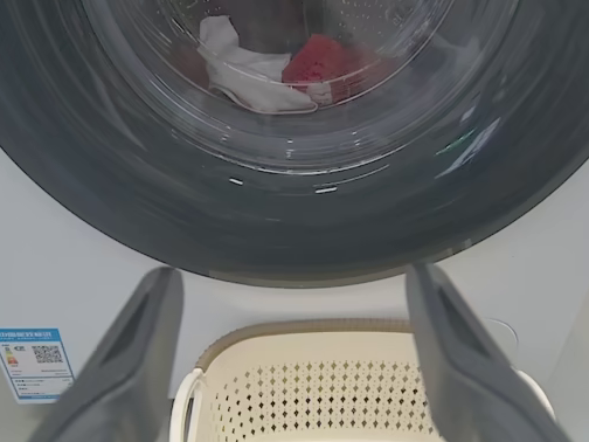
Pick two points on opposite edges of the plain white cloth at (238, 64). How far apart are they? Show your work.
True size ≈ 10.3 cm
Endpoints: (199, 38), (309, 111)
Size in pixels = √((309 - 199)² + (111 - 38)²) = 132 px
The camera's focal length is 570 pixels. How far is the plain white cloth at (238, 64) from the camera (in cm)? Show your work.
Distance = focal length × true size / size in pixels = 570 × 10.3 / 132 = 44.5 cm
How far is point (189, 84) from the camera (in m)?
0.437
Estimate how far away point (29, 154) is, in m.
0.408
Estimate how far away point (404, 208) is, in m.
0.429
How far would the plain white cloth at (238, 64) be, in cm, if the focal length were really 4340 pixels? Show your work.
Distance = focal length × true size / size in pixels = 4340 × 10.3 / 132 = 338.7 cm
